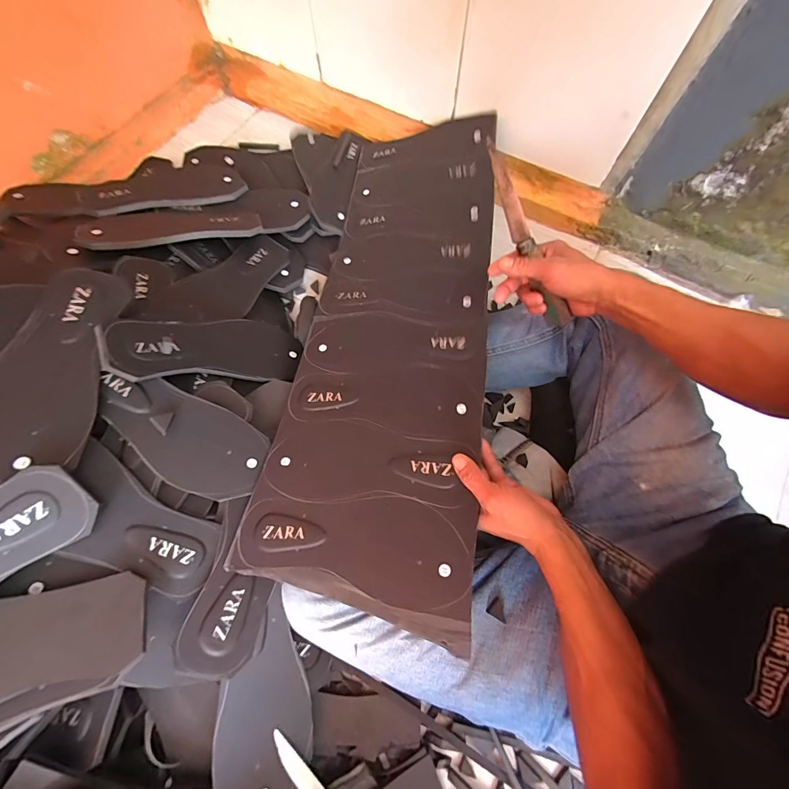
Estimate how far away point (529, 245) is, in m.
0.397
